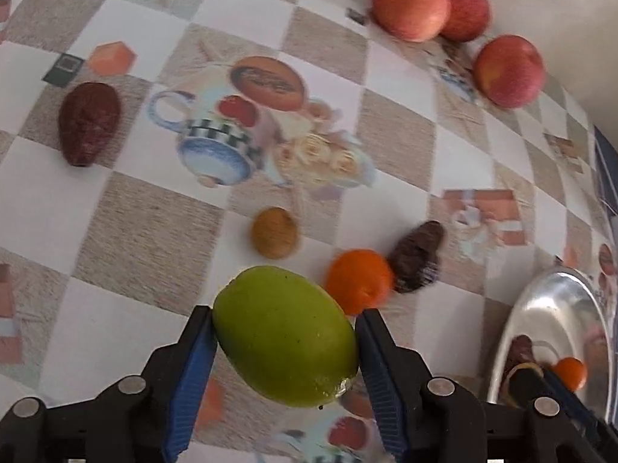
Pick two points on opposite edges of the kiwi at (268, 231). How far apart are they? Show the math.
Actual size: about 2.6 cm
Edge pixels: (249, 228), (300, 238)
Size in pixels = sqrt((300 - 249)^2 + (238 - 228)^2) = 52 px
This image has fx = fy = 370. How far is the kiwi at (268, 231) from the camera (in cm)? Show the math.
Distance from the camera = focal length * actual size / size in pixels = 370 * 2.6 / 52 = 18.5 cm
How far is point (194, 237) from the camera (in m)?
0.19
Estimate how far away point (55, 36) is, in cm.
19.3
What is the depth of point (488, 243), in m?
0.26
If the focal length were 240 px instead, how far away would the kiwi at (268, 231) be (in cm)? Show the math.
Distance from the camera = focal length * actual size / size in pixels = 240 * 2.6 / 52 = 12.0 cm
